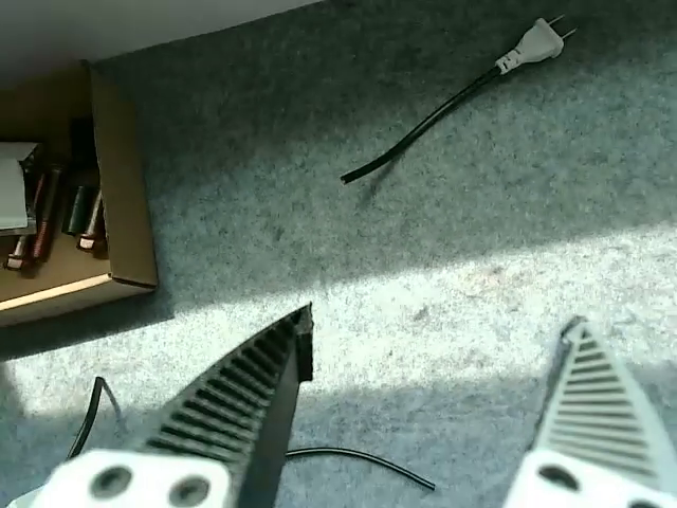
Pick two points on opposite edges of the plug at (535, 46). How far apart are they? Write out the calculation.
Physical size ≈ 1.9 cm
Edges: (524, 36), (546, 57)
Size in pixels = √((546 − 524)² + (57 − 36)²) = 30 px
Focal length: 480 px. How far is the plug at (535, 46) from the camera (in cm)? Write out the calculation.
Depth = focal length × physical size / size in pixels = 480 × 1.9 / 30 = 30.4 cm
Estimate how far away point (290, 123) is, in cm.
32.6
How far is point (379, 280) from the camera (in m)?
0.295
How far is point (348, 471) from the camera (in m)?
0.280
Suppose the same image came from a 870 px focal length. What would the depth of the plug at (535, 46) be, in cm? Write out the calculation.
Depth = focal length × physical size / size in pixels = 870 × 1.9 / 30 = 55.1 cm
